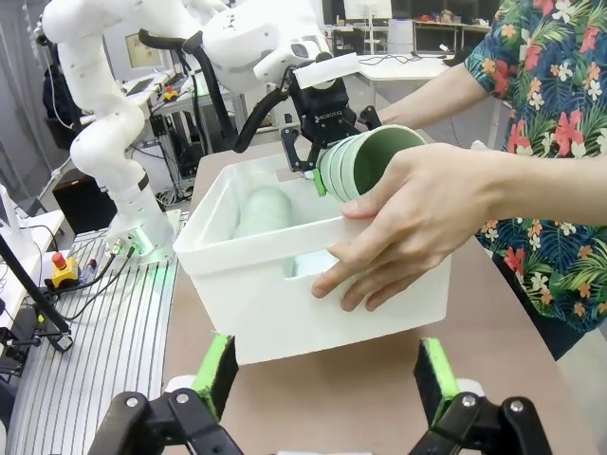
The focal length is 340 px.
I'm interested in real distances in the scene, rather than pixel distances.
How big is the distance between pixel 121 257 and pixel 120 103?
412mm

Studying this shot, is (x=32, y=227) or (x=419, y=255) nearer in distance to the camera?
(x=419, y=255)

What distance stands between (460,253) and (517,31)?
1.433 feet

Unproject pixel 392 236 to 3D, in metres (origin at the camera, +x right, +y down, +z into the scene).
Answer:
(0.066, -0.002, 0.250)

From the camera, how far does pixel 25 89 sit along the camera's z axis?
9.353ft

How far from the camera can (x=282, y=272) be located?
325 mm

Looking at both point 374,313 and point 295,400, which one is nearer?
point 374,313

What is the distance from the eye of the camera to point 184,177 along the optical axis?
8.309 ft

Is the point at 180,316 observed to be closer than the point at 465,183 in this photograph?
No

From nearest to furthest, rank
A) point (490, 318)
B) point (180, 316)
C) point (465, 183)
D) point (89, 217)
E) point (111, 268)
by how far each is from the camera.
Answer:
1. point (465, 183)
2. point (490, 318)
3. point (180, 316)
4. point (111, 268)
5. point (89, 217)

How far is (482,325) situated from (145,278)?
805 mm

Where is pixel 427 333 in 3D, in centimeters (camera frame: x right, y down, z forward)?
(19.3, 14.7, 49.7)

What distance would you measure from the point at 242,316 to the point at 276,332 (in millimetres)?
43

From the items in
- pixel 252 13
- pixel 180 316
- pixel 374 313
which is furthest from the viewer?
pixel 180 316

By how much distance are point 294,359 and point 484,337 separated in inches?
11.84

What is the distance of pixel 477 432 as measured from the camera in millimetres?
87

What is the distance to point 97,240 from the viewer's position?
38.91 inches

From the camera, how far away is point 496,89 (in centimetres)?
53.0

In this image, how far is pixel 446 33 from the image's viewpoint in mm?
5181

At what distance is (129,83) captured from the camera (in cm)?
263.9

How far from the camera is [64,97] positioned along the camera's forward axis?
2053 millimetres

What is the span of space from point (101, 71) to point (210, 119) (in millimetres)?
2086

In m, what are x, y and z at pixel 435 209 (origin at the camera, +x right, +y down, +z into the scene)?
(0.099, -0.023, 0.242)
